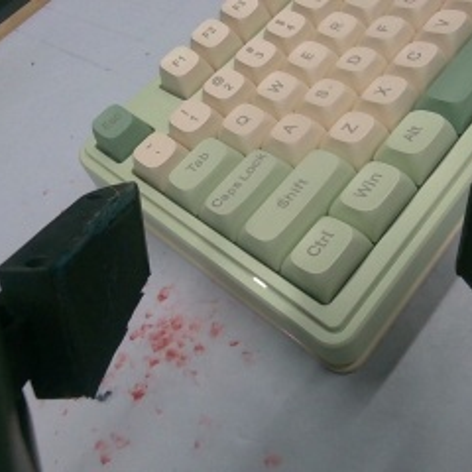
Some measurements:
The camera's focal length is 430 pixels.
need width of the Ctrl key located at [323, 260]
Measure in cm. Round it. I'd say 2cm.
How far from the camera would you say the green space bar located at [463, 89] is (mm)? 135mm from the camera.
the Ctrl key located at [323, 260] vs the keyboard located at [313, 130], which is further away The keyboard lies farther out.
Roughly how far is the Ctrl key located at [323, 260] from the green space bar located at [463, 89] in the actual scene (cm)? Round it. approx 7cm
